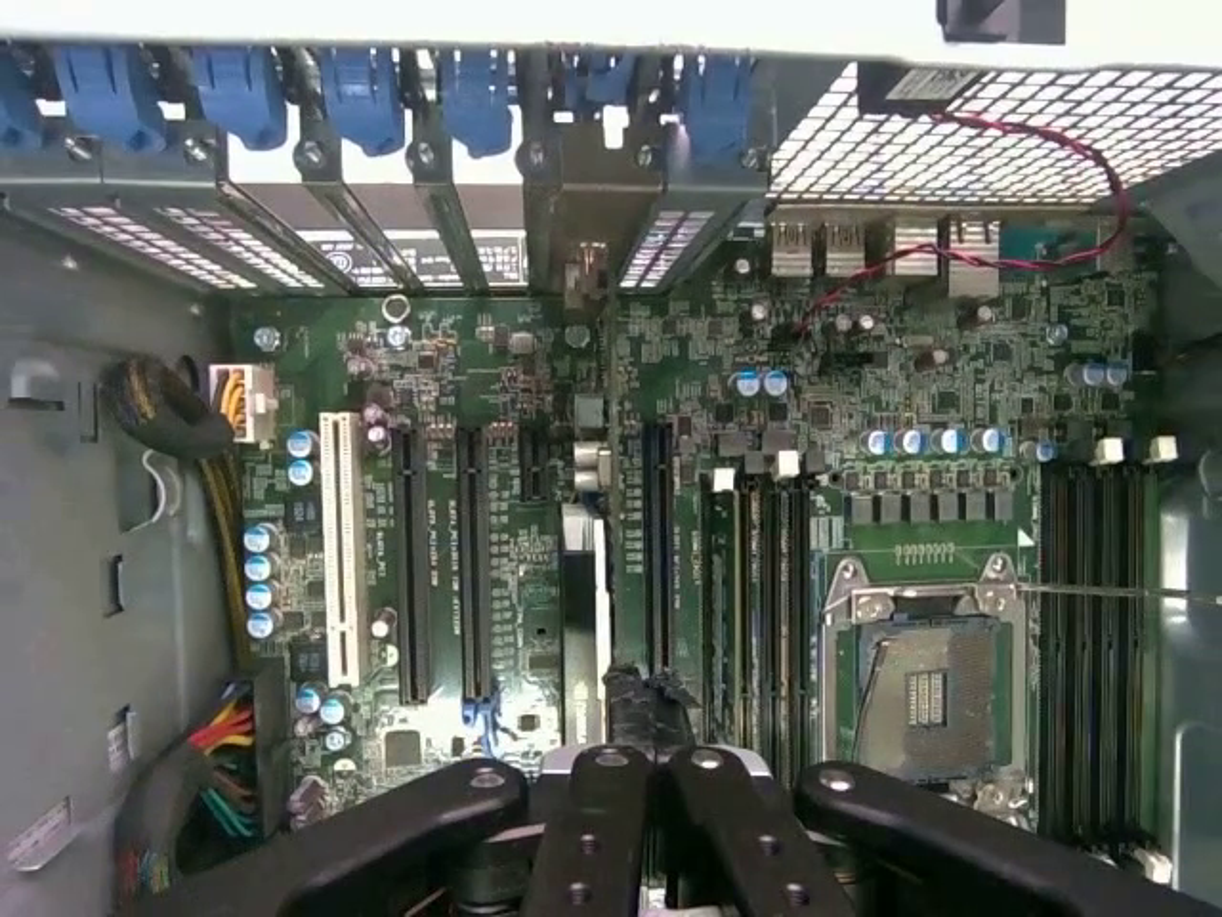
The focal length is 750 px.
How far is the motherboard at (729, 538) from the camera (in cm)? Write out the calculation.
Actual size ~ 27.3 cm
Edge pixels: (245, 542), (1045, 536)
Apparent size = sqrt((1045 - 245)**2 + (542 - 536)**2) = 800 px
Distance from the camera = focal length * actual size / apparent size = 750 * 27.3 / 800 = 25.6 cm
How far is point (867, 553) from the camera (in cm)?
26.2
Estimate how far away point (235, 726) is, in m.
0.22
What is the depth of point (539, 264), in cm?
21.4
